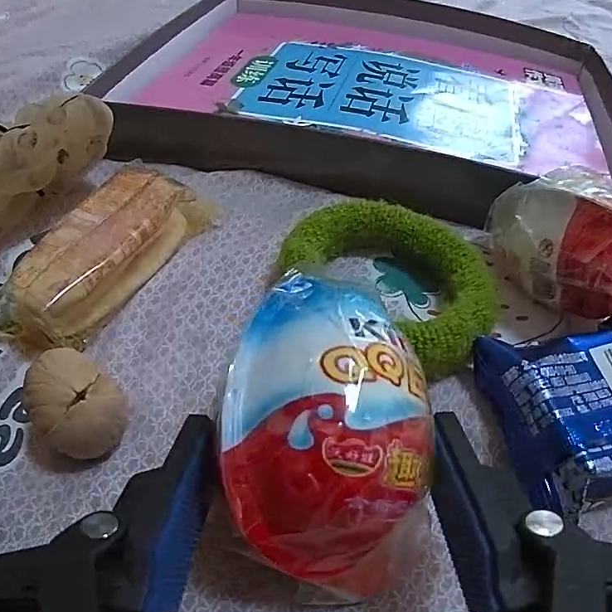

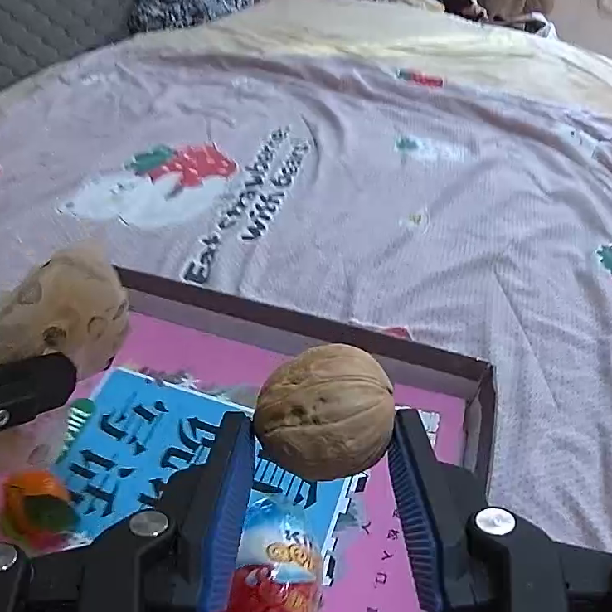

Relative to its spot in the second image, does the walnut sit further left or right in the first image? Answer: left
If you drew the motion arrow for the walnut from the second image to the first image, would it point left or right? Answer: left
